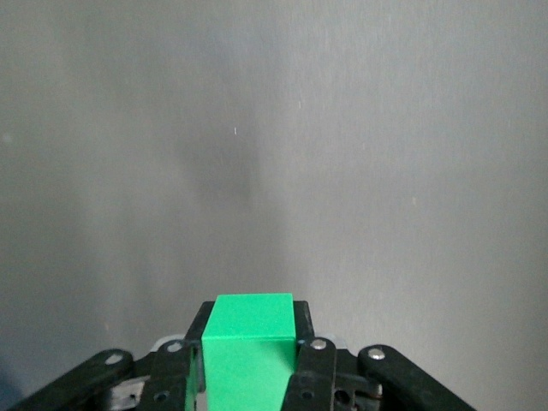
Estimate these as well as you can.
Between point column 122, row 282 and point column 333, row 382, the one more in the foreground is point column 333, row 382.
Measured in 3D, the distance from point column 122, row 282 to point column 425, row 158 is 9.6 inches.
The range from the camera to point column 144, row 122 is 9.0 inches.
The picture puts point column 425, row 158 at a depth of 9.1 inches.
